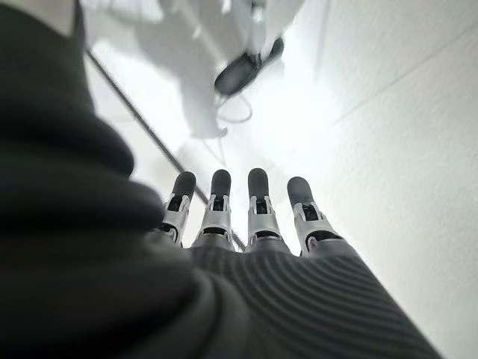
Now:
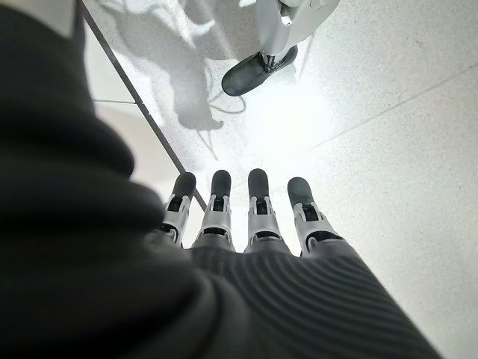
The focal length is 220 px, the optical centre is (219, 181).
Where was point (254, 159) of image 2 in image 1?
[256, 156]
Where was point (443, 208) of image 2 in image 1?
[460, 180]
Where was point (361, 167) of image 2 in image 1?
[366, 149]
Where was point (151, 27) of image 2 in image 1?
[140, 44]
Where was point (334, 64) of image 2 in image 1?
[324, 51]
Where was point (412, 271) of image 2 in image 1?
[437, 250]
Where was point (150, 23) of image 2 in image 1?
[139, 41]
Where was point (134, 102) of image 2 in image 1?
[132, 118]
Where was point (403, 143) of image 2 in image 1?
[407, 119]
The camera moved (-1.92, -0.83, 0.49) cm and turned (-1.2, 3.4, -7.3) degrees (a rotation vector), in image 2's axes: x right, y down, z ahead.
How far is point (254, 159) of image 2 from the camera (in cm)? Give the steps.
In image 1: (256, 156)
Lens distortion: small
Without the rotation = (256, 156) rotated by (1.2, -3.4, 7.3) degrees = (246, 156)
Parallax in x = 246 − 254 = -8 px, too small to triangulate
Depth by eye ≈ 56.3 cm
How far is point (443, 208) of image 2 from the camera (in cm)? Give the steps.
In image 1: (460, 180)
Lens distortion: too large to triangulate
Depth by eye ≈ 51.8 cm
